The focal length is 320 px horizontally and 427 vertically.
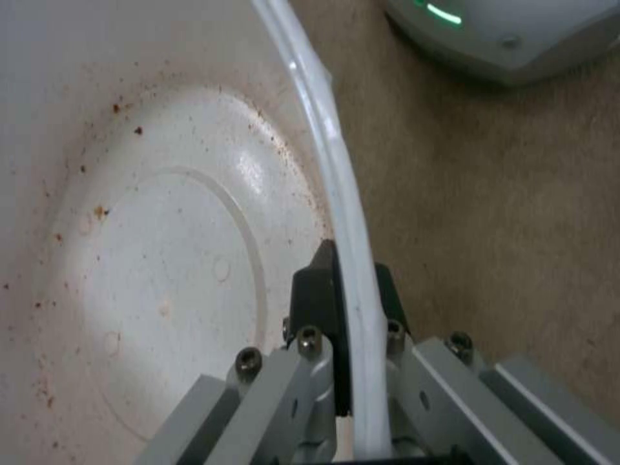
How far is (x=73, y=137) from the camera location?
0.649 ft

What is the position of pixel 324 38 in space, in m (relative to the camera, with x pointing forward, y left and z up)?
(0.751, -0.035, 0.349)

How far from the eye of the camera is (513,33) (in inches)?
18.64

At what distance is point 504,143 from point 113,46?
2.253ft

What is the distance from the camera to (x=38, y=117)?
0.607ft

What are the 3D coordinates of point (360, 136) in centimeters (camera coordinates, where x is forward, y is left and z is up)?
(73.3, -11.8, 16.8)

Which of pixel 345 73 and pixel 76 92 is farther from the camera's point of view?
pixel 345 73

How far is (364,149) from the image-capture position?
2.397 feet

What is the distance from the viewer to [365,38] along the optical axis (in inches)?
28.47

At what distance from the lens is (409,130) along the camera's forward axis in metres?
0.70

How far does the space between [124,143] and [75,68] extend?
40 mm

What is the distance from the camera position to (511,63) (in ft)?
1.71

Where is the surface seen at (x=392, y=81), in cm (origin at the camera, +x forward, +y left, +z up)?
(70.6, -18.6, 25.5)

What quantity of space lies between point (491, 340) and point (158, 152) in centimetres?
69.0

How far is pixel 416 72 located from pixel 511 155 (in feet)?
0.77

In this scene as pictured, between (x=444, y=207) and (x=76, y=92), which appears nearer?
(x=76, y=92)

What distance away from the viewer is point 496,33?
482mm

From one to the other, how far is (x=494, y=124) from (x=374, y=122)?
24.5cm

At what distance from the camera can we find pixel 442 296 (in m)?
0.68

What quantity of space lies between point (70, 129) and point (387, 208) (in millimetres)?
615

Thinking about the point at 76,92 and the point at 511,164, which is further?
the point at 511,164
